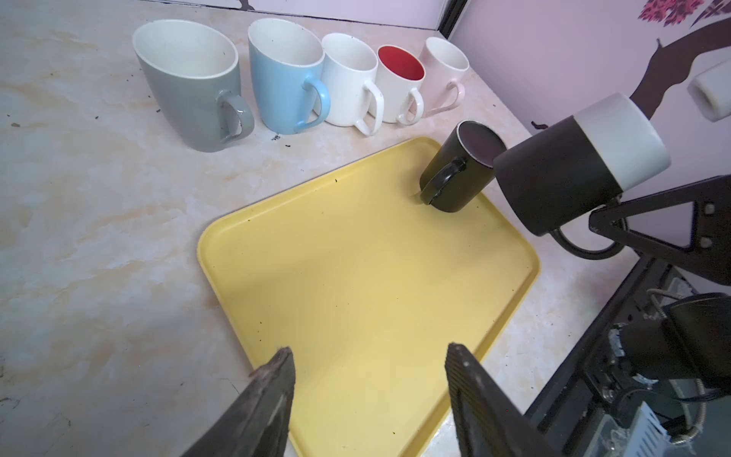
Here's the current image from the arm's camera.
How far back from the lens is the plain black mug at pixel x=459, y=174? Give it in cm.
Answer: The distance between the lens and the plain black mug at pixel x=459, y=174 is 31.2 cm.
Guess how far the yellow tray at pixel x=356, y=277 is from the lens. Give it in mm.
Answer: In this image, the depth of the yellow tray at pixel x=356, y=277 is roughly 287 mm.
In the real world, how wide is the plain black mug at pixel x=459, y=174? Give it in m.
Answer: From the image, the width of the plain black mug at pixel x=459, y=174 is estimated at 0.072 m.
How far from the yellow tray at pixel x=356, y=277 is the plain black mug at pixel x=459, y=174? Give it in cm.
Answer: The 3D distance between the plain black mug at pixel x=459, y=174 and the yellow tray at pixel x=356, y=277 comes to 16.9 cm.
